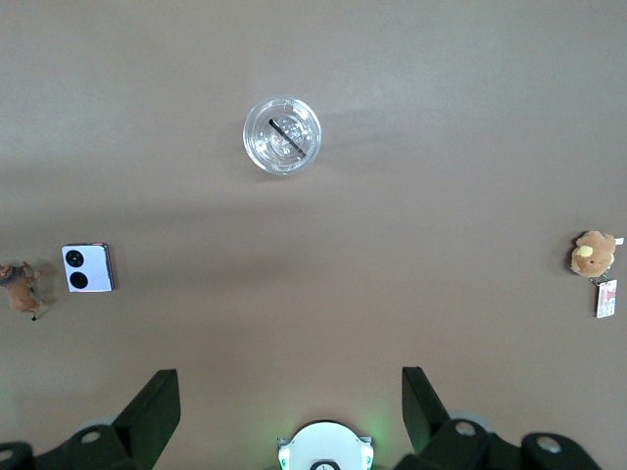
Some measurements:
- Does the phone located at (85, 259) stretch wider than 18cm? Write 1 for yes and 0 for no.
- 0
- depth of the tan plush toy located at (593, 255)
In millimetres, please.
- Depth: 621mm.
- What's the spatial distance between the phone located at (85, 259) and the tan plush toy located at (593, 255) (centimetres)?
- My estimate is 85.4cm.
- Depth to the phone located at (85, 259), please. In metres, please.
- The phone located at (85, 259) sits about 0.645m away.
